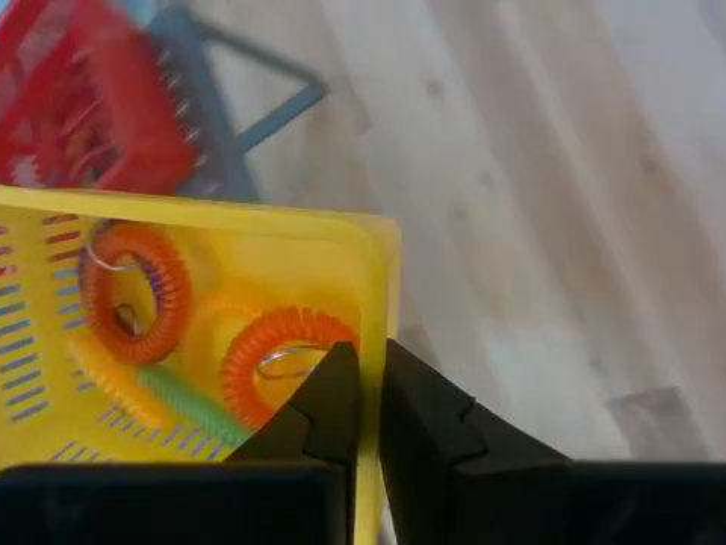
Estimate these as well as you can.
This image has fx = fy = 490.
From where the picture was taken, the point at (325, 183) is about 39 cm away.
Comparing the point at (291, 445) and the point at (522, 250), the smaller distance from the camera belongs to the point at (291, 445).
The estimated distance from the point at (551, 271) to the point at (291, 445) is 29 cm.
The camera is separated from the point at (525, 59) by 32 cm.
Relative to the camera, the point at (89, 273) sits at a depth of 16 cm.
